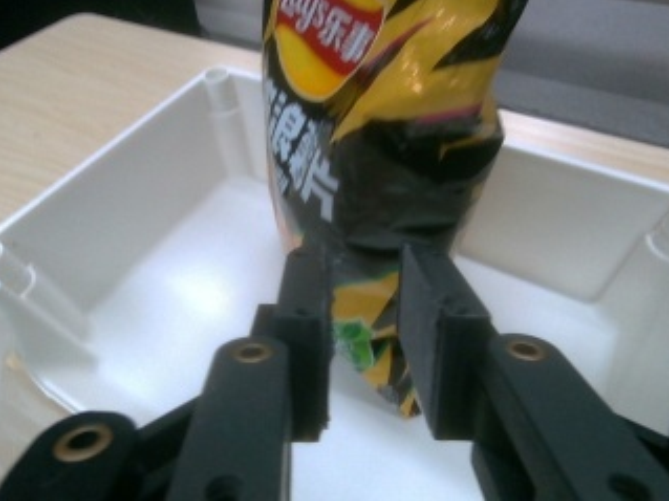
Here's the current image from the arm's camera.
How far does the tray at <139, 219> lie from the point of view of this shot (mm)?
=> approx. 284 mm
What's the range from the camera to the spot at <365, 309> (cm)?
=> approx. 17.6 cm
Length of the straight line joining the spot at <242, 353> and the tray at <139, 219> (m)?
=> approx. 0.243 m
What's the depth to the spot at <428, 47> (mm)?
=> approx. 96 mm
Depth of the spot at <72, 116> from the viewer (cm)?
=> approx. 42.0 cm
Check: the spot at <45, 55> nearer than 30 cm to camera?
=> no
